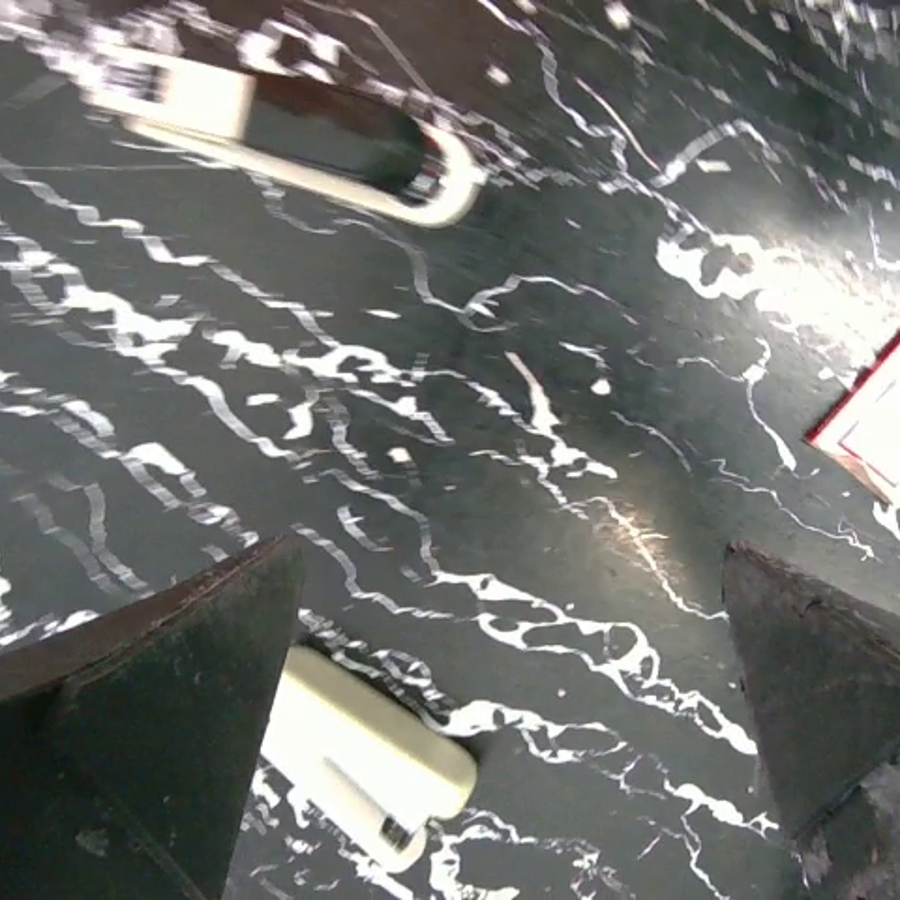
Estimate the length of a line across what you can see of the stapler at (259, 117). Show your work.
Physical span ≈ 14.9 cm
Endpoints: (107, 66), (476, 191)
Apparent span = √((476 − 107)² + (191 − 66)²) = 390 px
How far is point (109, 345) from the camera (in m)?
0.337
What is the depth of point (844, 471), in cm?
27.5
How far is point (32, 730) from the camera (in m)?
0.067
